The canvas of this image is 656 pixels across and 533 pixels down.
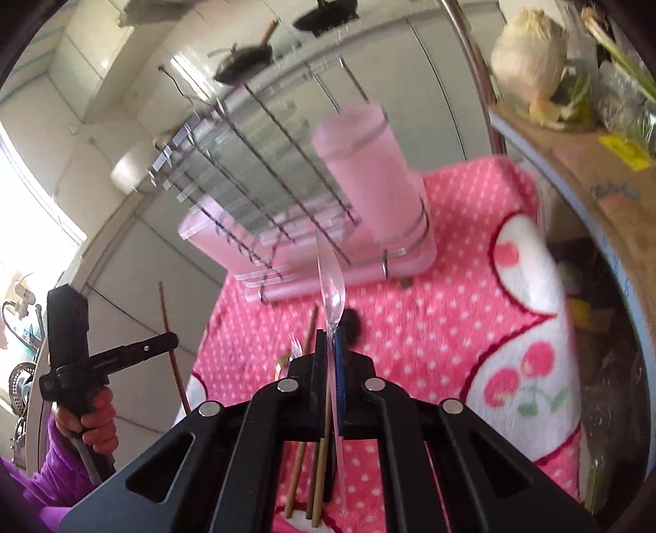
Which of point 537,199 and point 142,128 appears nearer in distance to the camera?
point 537,199

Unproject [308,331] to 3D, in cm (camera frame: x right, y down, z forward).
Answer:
(-2.4, 7.2, 29.1)

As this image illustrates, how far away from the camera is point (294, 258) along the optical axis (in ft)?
1.072

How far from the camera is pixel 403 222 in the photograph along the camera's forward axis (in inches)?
8.23

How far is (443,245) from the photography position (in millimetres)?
258

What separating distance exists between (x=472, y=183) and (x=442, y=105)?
712 millimetres

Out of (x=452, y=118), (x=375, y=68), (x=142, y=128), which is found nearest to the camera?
(x=375, y=68)

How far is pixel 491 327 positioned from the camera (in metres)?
0.180

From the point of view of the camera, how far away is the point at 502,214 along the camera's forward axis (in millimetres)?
222

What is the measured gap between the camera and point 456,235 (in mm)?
254

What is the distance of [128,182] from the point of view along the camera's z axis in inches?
39.97

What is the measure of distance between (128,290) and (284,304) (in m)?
0.751

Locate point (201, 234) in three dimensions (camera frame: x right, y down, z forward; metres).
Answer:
(-0.152, -0.042, 0.271)

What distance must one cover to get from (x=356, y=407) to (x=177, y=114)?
1.931 m

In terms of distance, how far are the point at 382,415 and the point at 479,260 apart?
216 mm

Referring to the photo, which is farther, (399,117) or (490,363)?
(399,117)

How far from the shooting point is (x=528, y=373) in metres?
0.138
